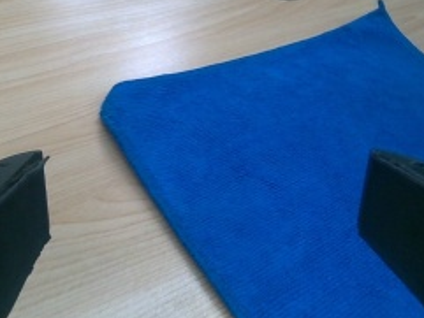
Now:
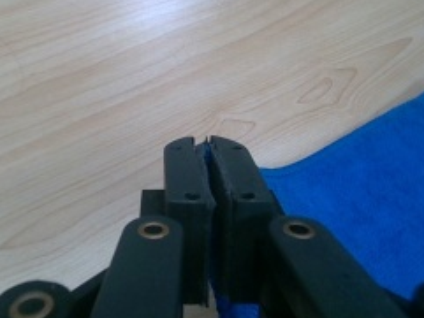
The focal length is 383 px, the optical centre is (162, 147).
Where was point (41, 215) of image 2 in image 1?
out of view
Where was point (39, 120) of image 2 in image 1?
out of view
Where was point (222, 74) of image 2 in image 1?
[120, 70]
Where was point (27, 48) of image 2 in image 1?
out of view
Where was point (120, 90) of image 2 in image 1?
[19, 76]
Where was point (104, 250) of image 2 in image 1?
out of view
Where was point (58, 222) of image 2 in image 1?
out of view
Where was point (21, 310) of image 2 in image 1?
on the gripper
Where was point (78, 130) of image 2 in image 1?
out of view
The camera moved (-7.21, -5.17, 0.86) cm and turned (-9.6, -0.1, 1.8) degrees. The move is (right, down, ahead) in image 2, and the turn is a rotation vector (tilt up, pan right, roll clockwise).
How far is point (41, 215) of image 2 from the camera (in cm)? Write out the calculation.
Match in image 1: out of view, so can't triangulate
Depth ≈ 18.8 cm
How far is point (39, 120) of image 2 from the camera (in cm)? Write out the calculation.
Match in image 1: out of view, so can't triangulate
Depth ≈ 21.8 cm
